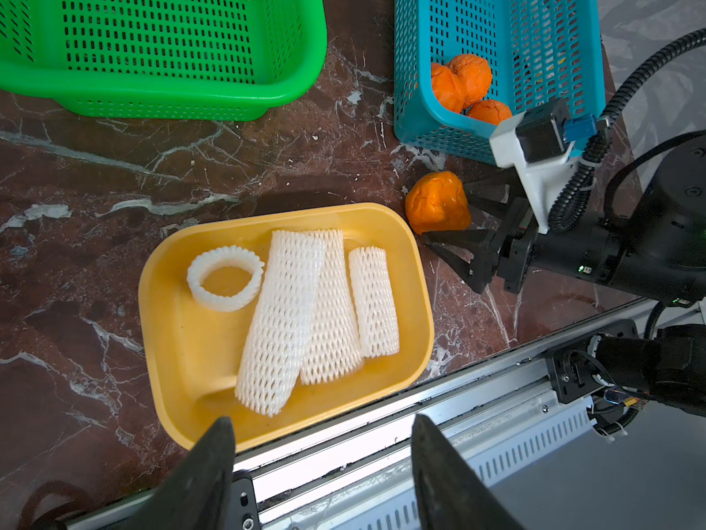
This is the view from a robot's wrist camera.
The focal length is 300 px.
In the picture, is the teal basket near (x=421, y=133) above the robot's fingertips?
yes
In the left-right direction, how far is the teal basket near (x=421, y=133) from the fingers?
right 11.3 cm
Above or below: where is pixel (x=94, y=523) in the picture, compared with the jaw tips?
below
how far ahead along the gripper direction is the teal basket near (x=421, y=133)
29.7 cm
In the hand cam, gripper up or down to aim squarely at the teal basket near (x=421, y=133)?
up
